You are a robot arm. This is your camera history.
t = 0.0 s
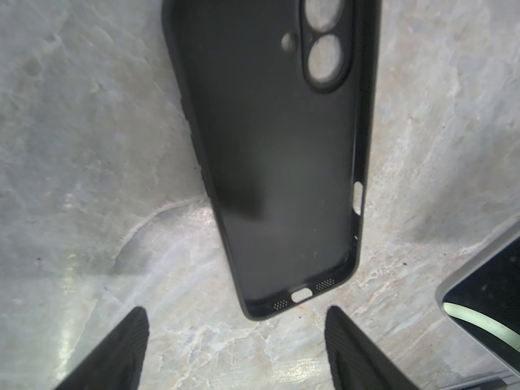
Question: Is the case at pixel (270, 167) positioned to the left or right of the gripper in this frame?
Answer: right

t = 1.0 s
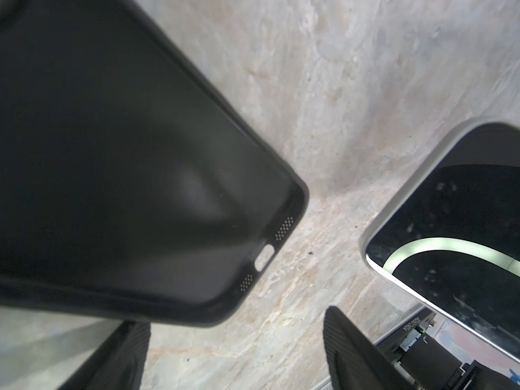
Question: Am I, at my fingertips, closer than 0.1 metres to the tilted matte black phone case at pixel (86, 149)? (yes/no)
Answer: Yes

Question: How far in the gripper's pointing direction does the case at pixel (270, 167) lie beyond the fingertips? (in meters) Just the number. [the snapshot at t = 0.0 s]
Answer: 0.039

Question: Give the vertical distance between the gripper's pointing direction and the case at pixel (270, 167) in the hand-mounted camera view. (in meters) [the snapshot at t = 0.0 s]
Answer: up: 0.044

